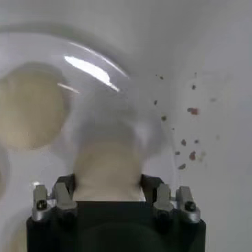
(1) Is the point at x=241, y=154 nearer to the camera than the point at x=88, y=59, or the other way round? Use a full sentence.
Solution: Weighing the point at x=88, y=59 against the point at x=241, y=154 for camera distance, the nearer is the point at x=88, y=59.
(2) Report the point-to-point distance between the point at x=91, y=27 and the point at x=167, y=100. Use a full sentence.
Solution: Between the point at x=91, y=27 and the point at x=167, y=100, the distance is 12.4 centimetres.
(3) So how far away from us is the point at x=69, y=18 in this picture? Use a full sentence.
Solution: The range from the camera to the point at x=69, y=18 is 25.3 centimetres.
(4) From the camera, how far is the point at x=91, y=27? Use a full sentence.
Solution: The distance from the camera to the point at x=91, y=27 comes out to 26.0 centimetres.
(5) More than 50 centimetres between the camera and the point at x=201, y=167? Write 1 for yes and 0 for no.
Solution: 0
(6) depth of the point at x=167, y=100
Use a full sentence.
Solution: The range from the camera to the point at x=167, y=100 is 28.4 centimetres.
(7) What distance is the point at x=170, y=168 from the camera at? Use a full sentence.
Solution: The scene depth at the point at x=170, y=168 is 27.1 centimetres.
